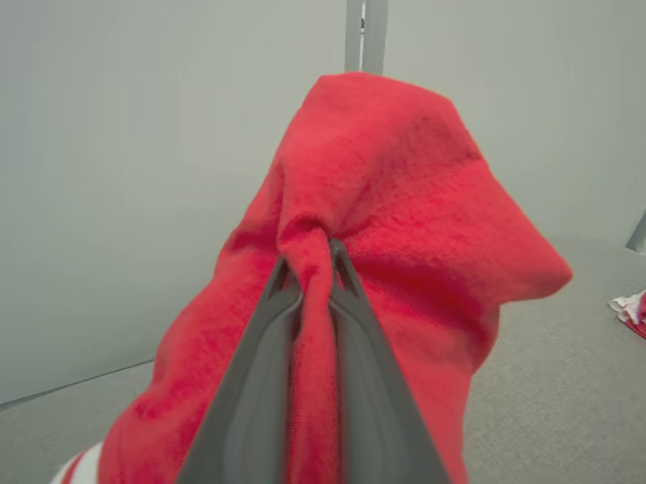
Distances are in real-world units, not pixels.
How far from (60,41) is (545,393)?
2.357 ft

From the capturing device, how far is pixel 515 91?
2.278ft

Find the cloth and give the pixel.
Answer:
(396, 202)

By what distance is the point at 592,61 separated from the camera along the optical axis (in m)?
0.713

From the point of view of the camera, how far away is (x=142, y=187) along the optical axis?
1.696 ft

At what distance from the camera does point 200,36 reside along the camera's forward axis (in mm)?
445

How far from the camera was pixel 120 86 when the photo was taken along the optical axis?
17.13 inches

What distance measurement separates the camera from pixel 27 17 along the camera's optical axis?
0.356m

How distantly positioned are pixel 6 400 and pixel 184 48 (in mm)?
764

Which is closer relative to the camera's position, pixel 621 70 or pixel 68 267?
pixel 68 267

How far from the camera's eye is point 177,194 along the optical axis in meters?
0.545

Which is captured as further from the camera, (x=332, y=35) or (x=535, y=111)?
(x=535, y=111)

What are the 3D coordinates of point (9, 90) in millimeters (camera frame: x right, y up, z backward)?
(-412, 200, -383)

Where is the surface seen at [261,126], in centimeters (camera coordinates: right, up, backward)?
(-10.4, 19.6, -54.3)

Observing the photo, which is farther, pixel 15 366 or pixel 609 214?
pixel 609 214

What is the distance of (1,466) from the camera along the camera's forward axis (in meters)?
0.289

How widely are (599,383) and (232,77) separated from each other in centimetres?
62.0

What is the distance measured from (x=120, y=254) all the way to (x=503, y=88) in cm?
81.5
